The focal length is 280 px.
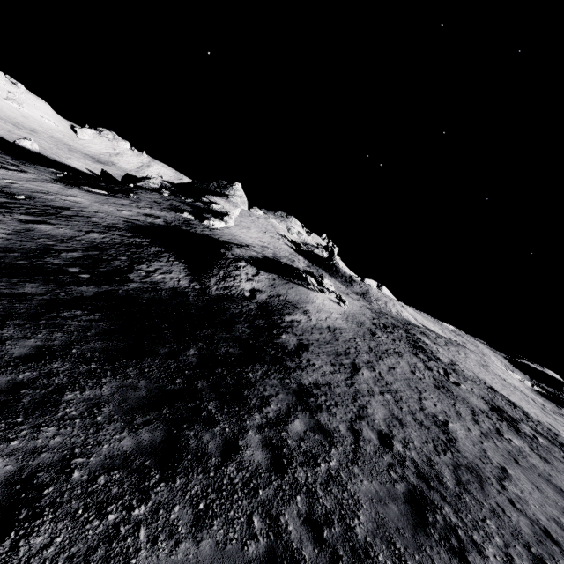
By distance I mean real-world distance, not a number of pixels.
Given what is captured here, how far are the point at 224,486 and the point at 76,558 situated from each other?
211 cm

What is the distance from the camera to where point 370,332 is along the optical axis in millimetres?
22625

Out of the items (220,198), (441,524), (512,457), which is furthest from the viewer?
(220,198)

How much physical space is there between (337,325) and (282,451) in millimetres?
15427

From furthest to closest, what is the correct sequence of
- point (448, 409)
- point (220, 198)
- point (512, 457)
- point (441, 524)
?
point (220, 198)
point (448, 409)
point (512, 457)
point (441, 524)

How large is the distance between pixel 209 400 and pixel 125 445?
2391 mm

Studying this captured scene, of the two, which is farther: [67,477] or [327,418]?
[327,418]

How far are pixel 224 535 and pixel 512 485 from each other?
9678 mm

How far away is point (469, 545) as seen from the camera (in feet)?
18.0

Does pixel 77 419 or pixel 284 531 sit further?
pixel 77 419

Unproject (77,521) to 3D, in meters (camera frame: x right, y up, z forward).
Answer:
(-2.48, -2.91, 3.43)

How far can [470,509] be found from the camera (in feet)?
21.9

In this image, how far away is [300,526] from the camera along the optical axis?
14.8ft

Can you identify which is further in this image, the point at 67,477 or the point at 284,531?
the point at 284,531

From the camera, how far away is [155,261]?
19.7m

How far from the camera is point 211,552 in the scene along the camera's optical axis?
3654 millimetres

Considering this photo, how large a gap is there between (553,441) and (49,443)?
74.3 ft

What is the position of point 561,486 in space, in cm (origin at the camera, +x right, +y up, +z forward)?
(989, -724, 997)

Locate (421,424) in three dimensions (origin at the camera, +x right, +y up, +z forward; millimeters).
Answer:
(5255, -5354, 10609)

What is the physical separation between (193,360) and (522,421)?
19.7 m

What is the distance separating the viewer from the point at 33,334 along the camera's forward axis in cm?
732

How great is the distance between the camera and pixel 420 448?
8758 mm

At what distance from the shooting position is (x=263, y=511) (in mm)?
4516
